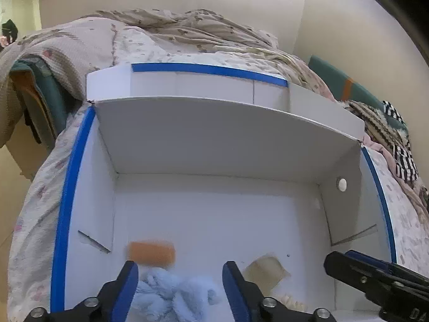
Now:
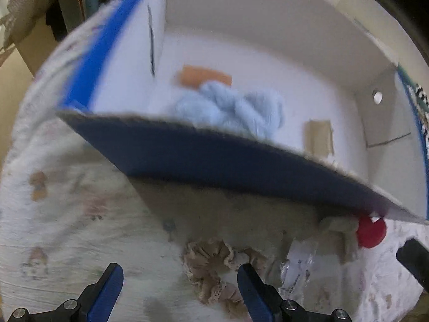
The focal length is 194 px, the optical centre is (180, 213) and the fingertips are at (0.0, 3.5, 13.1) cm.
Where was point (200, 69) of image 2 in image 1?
[144, 245]
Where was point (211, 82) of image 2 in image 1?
[154, 270]
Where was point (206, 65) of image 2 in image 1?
[151, 236]
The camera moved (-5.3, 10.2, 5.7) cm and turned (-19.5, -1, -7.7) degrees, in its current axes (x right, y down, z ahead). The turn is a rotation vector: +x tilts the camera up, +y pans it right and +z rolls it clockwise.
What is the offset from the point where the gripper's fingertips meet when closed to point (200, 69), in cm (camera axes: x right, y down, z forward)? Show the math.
In image 1: (144, 245)
Lens distortion: too large to triangulate
Depth ≈ 15.3 cm
Right of the camera ≈ 2.0 cm
Down from the camera ≈ -14.4 cm
Offset = (right, down, depth) - fingertips = (2.0, -14.4, 15.3) - (0.0, 3.5, 13.1) = (2.0, -17.9, 2.2) cm
Would the fingertips close on that exact spot? no
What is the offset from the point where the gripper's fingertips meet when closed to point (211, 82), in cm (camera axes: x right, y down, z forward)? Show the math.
In image 1: (154, 270)
Lens distortion: too large to triangulate
Depth ≈ 13.9 cm
Right of the camera ≈ 2.8 cm
Down from the camera ≈ -11.4 cm
Offset = (right, down, depth) - fingertips = (2.8, -11.4, 13.9) - (0.0, 3.5, 13.1) = (2.8, -14.9, 0.8) cm
Would the fingertips close on that exact spot? no
